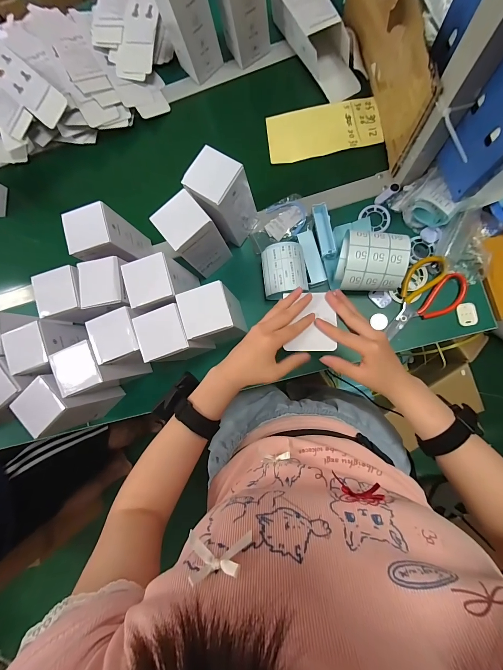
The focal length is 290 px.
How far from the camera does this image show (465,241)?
509 millimetres

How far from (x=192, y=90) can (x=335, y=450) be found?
77.1cm

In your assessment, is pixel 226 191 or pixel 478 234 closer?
pixel 226 191

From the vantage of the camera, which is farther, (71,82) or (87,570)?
(71,82)

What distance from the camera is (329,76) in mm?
570

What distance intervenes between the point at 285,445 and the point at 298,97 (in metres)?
0.748

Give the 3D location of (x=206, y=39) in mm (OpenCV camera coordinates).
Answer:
(-89, -580, 570)

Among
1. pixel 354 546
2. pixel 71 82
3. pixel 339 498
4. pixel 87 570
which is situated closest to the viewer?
pixel 354 546

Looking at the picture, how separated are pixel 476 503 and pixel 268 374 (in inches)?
10.51

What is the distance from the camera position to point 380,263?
469mm

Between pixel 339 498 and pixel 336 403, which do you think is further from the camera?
pixel 336 403

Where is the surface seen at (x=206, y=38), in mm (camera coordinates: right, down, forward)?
(-88, -583, 570)

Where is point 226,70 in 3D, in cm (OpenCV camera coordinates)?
(-5.4, -57.5, 63.1)

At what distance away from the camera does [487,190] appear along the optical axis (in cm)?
46.8

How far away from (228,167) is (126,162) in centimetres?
42.6

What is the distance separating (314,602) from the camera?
16.8 centimetres

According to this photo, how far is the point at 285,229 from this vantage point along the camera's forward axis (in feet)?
1.864

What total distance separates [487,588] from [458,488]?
0.206 meters

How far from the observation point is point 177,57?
62.0cm

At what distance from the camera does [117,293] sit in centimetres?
44.3

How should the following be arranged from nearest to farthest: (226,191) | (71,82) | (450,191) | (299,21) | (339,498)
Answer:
(339,498), (226,191), (450,191), (299,21), (71,82)

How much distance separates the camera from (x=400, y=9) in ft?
1.216

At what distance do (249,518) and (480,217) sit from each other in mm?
596
